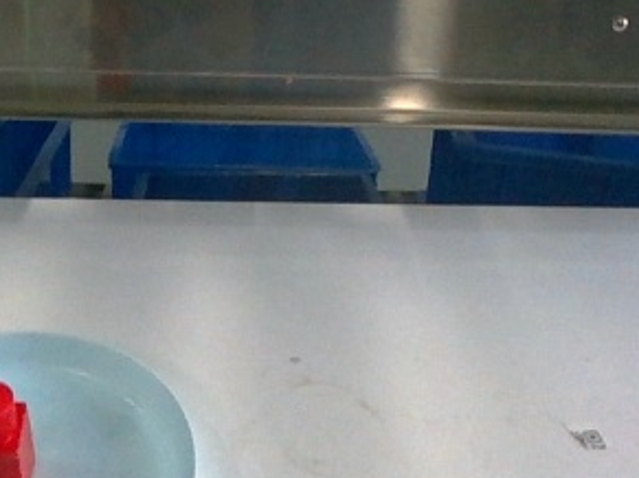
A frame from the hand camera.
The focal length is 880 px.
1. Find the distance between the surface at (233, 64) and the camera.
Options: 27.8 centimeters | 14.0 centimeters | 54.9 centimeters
54.9 centimeters
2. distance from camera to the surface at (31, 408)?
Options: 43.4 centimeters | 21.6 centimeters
43.4 centimeters
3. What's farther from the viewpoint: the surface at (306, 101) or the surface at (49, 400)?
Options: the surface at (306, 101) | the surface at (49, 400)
the surface at (306, 101)
